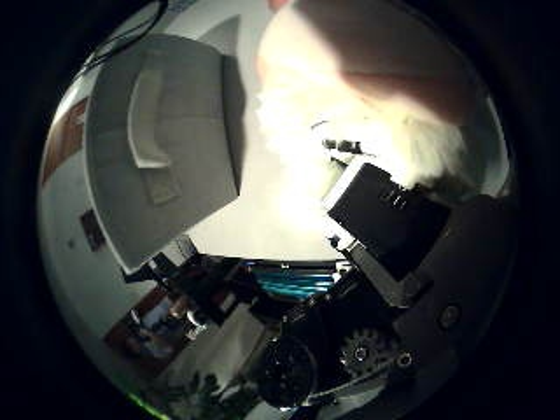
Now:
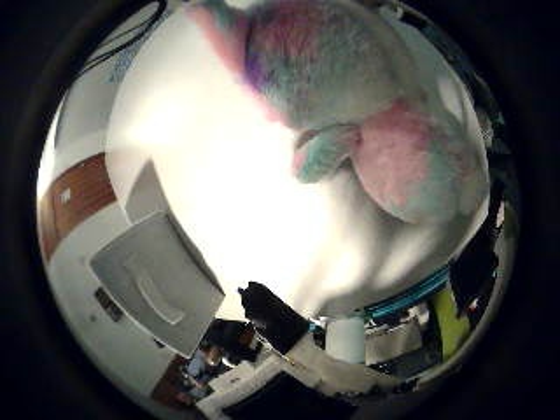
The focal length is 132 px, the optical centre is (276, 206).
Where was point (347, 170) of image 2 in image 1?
out of view
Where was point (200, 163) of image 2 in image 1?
out of view
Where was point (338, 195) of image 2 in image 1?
out of view
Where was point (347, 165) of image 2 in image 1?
out of view
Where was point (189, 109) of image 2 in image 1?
out of view
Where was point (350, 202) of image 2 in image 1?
out of view
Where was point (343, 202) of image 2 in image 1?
out of view
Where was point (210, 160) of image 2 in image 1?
out of view
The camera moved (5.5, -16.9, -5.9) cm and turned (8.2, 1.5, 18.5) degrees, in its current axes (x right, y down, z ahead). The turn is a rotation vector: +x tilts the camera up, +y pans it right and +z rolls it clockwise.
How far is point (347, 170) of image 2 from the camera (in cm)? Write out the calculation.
Same point in image 1: out of view, so can't triangulate
Depth by eye ≈ 9.5 cm
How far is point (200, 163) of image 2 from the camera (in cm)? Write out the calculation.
Same point in image 1: out of view, so can't triangulate
Depth by eye ≈ 12.9 cm
